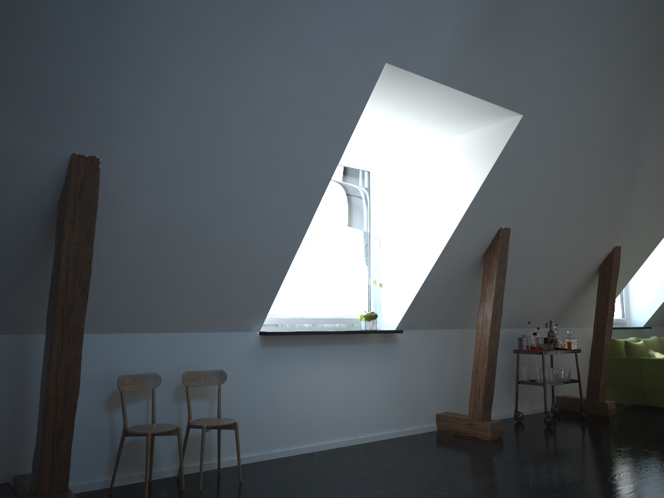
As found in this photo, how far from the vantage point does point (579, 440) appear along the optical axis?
5.01 meters

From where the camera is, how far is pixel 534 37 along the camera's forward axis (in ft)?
12.9

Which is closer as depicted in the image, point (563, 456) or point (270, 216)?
point (270, 216)

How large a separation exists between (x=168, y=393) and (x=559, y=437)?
346 cm

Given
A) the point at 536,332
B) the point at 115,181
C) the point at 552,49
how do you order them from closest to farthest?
the point at 115,181 < the point at 552,49 < the point at 536,332

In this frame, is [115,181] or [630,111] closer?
[115,181]

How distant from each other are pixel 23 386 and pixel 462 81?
334 cm

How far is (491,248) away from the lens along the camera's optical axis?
203 inches

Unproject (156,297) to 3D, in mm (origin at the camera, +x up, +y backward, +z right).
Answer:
(-310, -3691, -1126)

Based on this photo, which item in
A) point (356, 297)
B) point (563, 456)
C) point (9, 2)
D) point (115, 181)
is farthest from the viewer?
point (356, 297)

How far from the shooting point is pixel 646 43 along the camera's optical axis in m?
4.57

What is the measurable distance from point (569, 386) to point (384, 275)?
3.20m

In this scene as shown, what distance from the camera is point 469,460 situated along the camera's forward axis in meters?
4.31

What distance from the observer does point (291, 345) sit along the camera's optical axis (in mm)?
4538

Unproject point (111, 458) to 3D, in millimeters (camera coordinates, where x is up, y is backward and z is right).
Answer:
(-1318, -3614, -1388)

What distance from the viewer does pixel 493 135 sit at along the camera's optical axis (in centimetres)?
457

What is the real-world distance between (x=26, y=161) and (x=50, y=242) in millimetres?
506

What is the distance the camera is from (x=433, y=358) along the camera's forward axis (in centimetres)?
554

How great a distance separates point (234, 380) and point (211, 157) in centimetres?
174

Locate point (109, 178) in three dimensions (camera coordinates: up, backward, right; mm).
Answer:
(375, -3063, -1183)

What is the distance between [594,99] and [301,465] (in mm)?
3672

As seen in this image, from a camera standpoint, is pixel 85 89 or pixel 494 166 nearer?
pixel 85 89

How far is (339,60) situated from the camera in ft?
10.9
